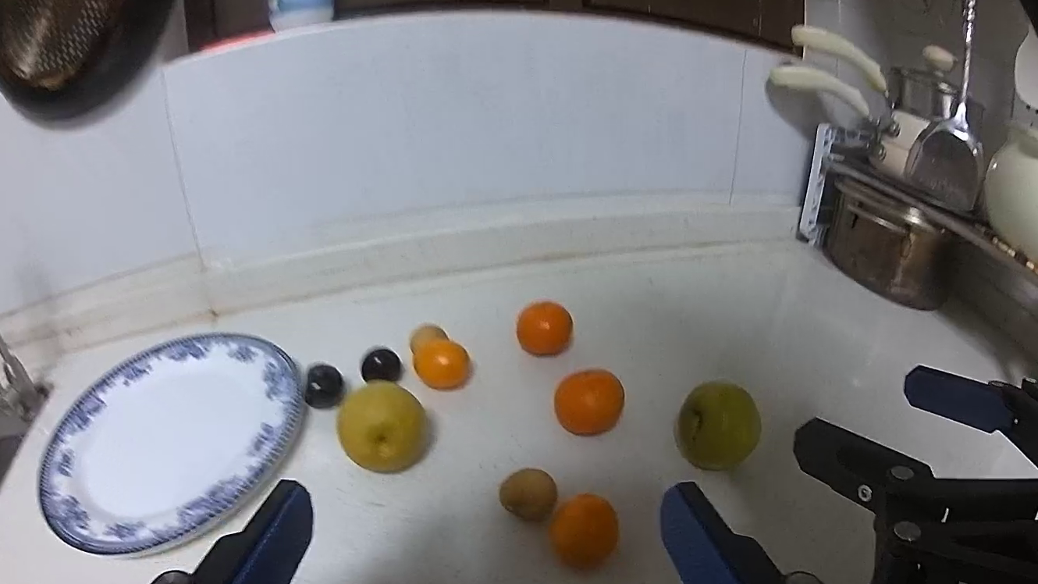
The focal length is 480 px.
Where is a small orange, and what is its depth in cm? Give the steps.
Location: (589, 401)
Endpoints: (554, 402), (623, 402)
Size in pixels = 623 - 554 = 69 px
True size ≈ 4.0 cm
Distance from the camera = focal length * true size / size in pixels = 480 * 4.0 / 69 = 27.8 cm
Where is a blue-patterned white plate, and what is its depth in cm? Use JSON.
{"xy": [186, 429], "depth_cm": 28.3}
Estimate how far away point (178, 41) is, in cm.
30.7
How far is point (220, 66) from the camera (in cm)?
30.7
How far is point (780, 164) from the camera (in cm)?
49.8
